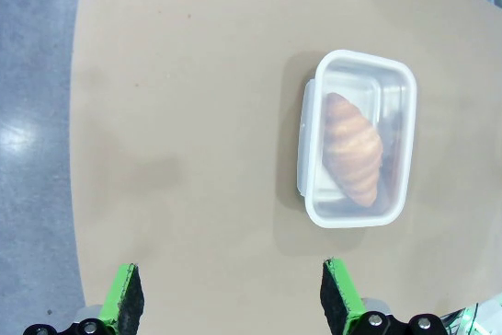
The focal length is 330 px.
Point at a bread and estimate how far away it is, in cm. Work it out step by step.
Location: (352, 146)
Edge pixels: (351, 199), (354, 105)
Apparent span = √((354 − 351)² + (199 − 105)²) = 94 px
Actual span ≈ 12.2 cm
Depth = focal length × actual span / apparent span = 330 × 12.2 / 94 = 42.8 cm
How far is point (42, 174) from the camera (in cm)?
115.8
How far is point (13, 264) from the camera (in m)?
1.18
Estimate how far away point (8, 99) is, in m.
1.08
